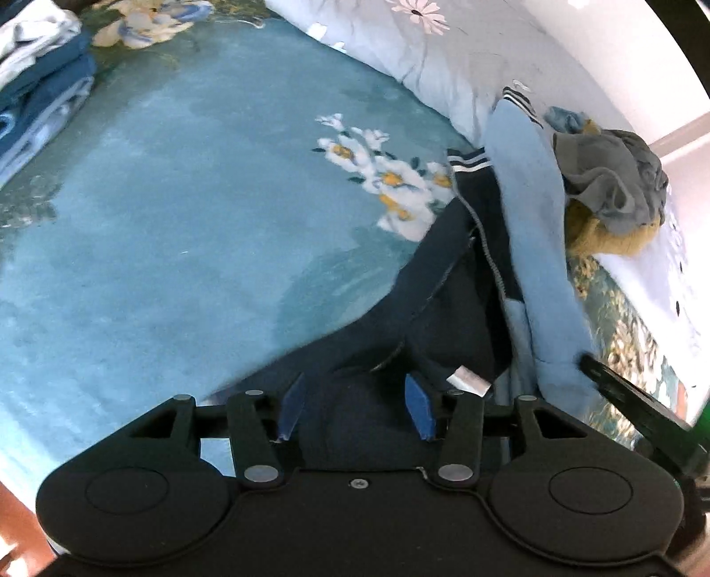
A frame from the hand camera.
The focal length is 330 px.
* **the spot at pixel [360, 377] z distance from camera:** 10.5 inches.
* **the spot at pixel [91, 385] z distance from camera:** 7.8 inches.
* **the spot at pixel [309, 140] z distance from camera:** 13.2 inches.
